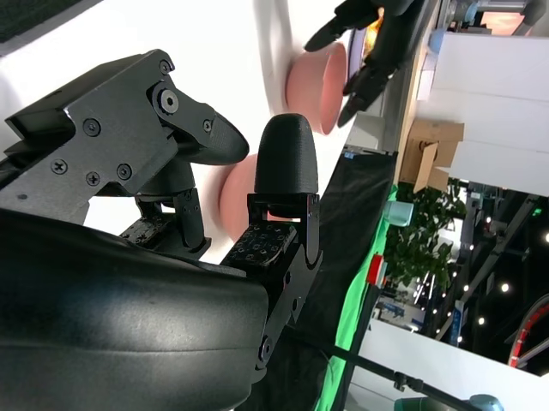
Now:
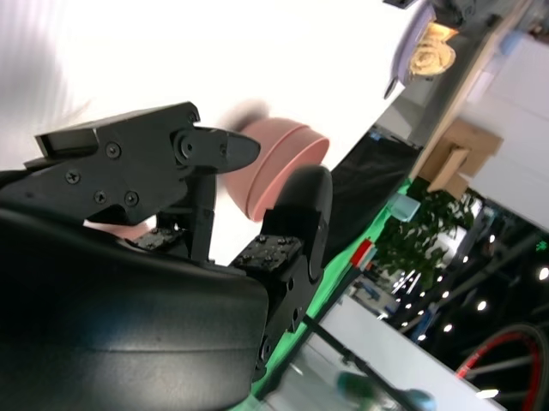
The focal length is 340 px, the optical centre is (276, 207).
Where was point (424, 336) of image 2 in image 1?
[461, 338]
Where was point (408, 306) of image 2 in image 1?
[434, 311]
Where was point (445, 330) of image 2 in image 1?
[479, 323]
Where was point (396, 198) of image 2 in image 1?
[389, 206]
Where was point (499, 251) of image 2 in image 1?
[500, 229]
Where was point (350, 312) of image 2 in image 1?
[382, 334]
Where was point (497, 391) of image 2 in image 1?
out of view
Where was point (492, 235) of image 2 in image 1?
[488, 216]
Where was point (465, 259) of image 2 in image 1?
[471, 247]
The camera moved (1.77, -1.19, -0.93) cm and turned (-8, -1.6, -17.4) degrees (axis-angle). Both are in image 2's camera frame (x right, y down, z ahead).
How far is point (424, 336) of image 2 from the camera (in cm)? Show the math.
Match in image 1: (461, 338)
Lens distortion: small
Corrected for the turn = (461, 338) rotated by (8, 1.6, 17.4) degrees = (424, 336)
Parallax in x = 424 - 424 = 0 px, too small to triangulate
Estimated depth ≈ 586.5 cm
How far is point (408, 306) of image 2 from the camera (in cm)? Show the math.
Match in image 1: (434, 311)
Lens distortion: small
Corrected for the turn = (434, 311) rotated by (8, 1.6, 17.4) degrees = (408, 305)
Parallax in y = 305 - 306 = -1 px, too small to triangulate
Estimated depth ≈ 568.6 cm
